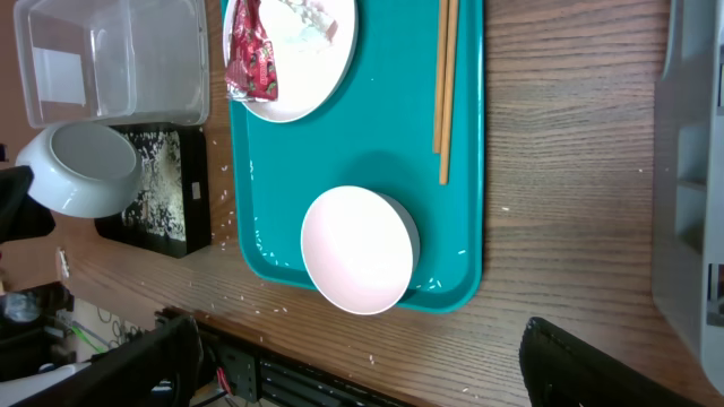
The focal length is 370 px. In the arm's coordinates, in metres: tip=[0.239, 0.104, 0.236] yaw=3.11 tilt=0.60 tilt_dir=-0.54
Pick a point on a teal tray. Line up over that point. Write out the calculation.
Teal tray: pixel (358, 145)
Where the gripper would land: (512, 207)
Error right in the image ≈ -0.151 m
Error up in the image ≈ 0.049 m
Image right, in the arm's axes = (cos(yaw), sin(yaw)) = (cos(3.11), sin(3.11)) = (-1.000, 0.032)
Image up, in the arm's axes = (-sin(yaw), cos(yaw)) = (-0.032, -1.000)
Move = error right · image right + error up · image up = -0.151 · (-1.000, 0.032) + 0.049 · (-0.032, -1.000) = (0.149, -0.054) m
Goal = tip + move = (0.239, 0.104) + (0.149, -0.054) = (0.388, 0.050) m
Length of the move = √(0.149² + (-0.054)²) = 0.158 m
Lined up before the move (within 0.02 m)? 0.158 ≥ 0.02, so no
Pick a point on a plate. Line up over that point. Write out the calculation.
Plate: pixel (310, 71)
Where the gripper would land: (512, 207)
Error right in the image ≈ -0.208 m
Error up in the image ≈ 0.126 m
Image right, in the arm's axes = (cos(yaw), sin(yaw)) = (cos(3.11), sin(3.11)) = (-1.000, 0.032)
Image up, in the arm's axes = (-sin(yaw), cos(yaw)) = (-0.032, -1.000)
Move = error right · image right + error up · image up = -0.208 · (-1.000, 0.032) + 0.126 · (-0.032, -1.000) = (0.204, -0.133) m
Goal = tip + move = (0.239, 0.104) + (0.204, -0.133) = (0.443, -0.029) m
Length of the move = √(0.204² + (-0.133)²) = 0.244 m
Lined up before the move (within 0.02 m)? 0.244 ≥ 0.02, so no
